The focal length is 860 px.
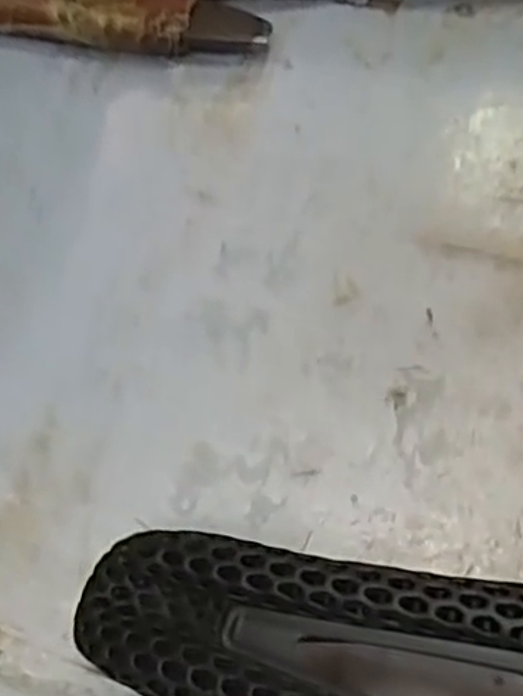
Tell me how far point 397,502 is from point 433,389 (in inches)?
1.68

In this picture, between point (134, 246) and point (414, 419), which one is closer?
point (414, 419)

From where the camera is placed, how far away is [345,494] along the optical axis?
0.838ft

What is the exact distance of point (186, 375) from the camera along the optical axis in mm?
281

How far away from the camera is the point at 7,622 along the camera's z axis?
0.237 m

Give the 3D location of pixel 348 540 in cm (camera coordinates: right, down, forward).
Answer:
(2.5, 5.6, 24.5)

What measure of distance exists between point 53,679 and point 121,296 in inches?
5.04

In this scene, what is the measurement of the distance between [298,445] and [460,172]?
0.128 meters

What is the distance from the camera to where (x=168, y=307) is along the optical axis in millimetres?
295

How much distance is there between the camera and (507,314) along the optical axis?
0.956 ft

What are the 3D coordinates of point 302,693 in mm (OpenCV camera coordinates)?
(9, 78, 186)

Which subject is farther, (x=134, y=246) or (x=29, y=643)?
(x=134, y=246)

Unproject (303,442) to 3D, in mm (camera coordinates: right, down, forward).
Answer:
(13, 30, 266)

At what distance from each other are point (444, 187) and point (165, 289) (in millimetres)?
110

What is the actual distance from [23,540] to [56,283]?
9.3cm

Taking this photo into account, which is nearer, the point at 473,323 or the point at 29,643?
the point at 29,643

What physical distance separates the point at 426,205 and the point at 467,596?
0.545 ft

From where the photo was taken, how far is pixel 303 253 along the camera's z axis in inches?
12.05

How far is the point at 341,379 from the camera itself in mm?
278

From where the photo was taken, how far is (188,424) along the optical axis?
271 millimetres

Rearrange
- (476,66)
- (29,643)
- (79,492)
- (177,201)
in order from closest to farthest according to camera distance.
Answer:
(29,643) < (79,492) < (177,201) < (476,66)

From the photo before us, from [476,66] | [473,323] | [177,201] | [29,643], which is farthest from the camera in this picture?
[476,66]

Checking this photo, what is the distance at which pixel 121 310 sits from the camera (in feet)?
0.963
